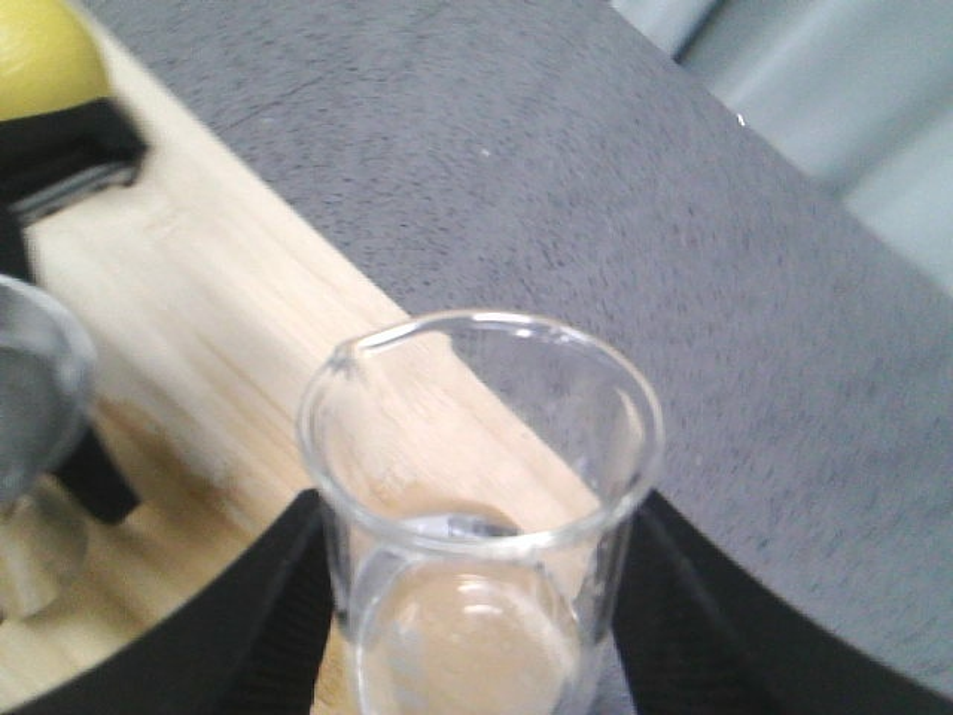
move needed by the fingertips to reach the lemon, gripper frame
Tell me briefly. Estimate: 5.8 inches to the left, 2.8 inches up and 6.8 inches forward.
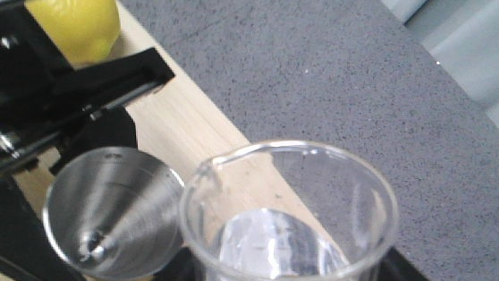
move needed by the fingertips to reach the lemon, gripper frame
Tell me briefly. Estimate: 4.9 inches to the left, 2.3 inches up and 7.1 inches forward.
